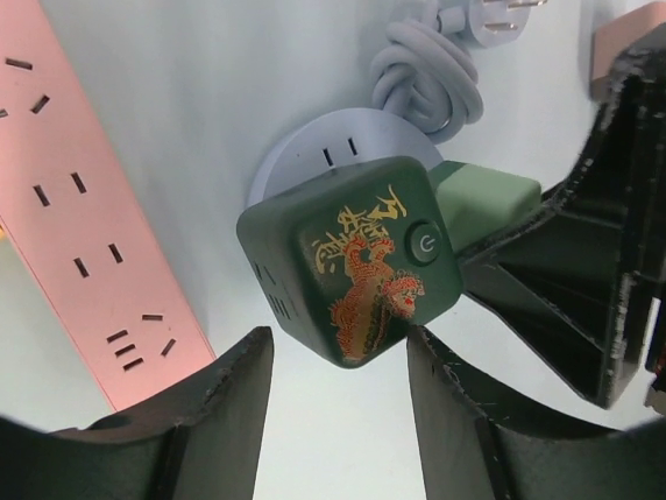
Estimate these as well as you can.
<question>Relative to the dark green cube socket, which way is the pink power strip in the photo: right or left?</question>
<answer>left</answer>
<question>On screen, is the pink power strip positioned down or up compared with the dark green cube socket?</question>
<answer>up</answer>
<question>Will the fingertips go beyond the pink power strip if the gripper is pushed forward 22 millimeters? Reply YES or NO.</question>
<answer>NO</answer>
